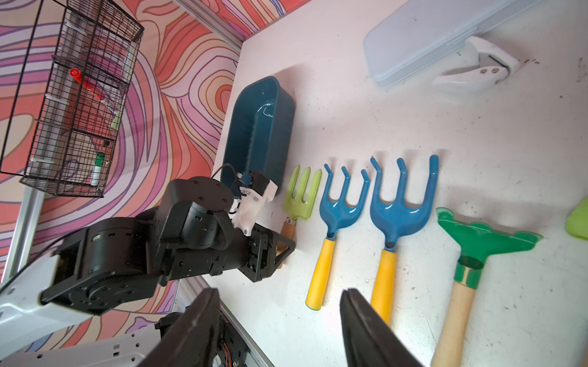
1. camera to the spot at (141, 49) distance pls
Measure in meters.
Along the camera's viewing axis, the spot at (141, 49) is 0.540 m out.
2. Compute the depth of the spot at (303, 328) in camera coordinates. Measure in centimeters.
The depth of the spot at (303, 328) is 34.4 cm.
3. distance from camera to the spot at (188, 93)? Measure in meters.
The range from the camera to the spot at (188, 93) is 0.637 m.
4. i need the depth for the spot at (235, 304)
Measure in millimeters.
The spot at (235, 304) sits 466 mm from the camera.
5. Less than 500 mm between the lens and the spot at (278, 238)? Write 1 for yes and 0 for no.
1
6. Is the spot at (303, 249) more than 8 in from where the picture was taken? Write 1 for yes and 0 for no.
1
